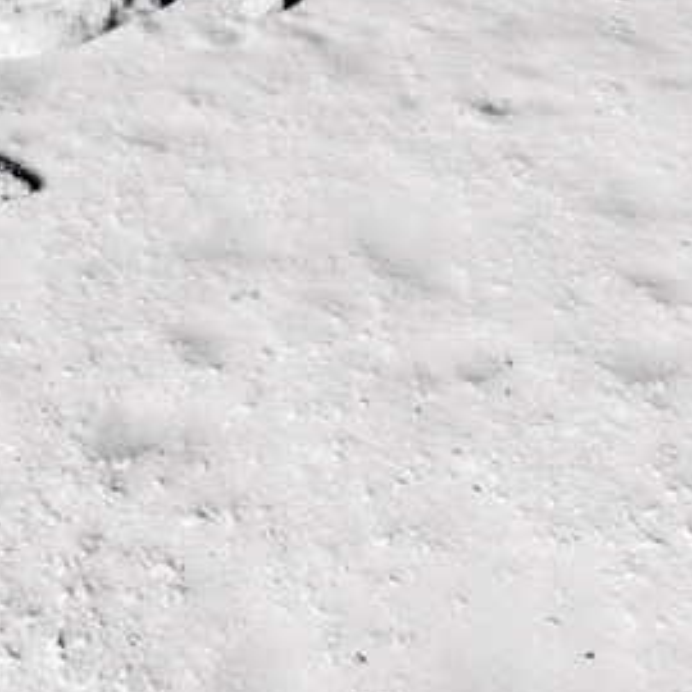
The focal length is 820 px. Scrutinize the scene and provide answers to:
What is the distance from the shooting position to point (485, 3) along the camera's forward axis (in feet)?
39.5

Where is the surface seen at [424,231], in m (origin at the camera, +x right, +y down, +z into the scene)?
(0.77, -1.16, 8.03)

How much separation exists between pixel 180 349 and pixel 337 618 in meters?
2.62

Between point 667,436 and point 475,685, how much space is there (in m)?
2.46

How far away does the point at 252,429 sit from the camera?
20.9ft

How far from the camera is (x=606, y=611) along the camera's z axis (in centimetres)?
544

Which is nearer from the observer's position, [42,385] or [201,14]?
[42,385]

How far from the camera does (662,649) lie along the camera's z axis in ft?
17.4

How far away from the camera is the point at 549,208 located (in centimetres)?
831

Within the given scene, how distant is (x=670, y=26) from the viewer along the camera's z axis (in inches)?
453

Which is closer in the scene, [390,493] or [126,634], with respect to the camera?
[126,634]

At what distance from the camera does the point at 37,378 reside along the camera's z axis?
6.68 meters

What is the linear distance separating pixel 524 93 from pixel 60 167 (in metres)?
5.61

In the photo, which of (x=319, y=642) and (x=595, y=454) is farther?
(x=595, y=454)

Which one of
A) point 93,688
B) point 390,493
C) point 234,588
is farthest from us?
point 390,493

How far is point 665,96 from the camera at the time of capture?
32.7ft

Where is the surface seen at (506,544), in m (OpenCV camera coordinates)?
(1.09, 1.32, 5.75)

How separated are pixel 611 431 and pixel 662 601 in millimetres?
1326

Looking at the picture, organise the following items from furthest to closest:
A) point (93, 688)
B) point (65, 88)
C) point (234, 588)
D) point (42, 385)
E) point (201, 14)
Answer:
point (201, 14) → point (65, 88) → point (42, 385) → point (234, 588) → point (93, 688)

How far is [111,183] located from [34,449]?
3.40 metres

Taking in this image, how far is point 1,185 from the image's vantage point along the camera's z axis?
8.21 meters

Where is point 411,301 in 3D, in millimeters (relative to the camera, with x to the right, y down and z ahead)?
(587, -431, 7343)

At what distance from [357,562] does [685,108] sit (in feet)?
23.7
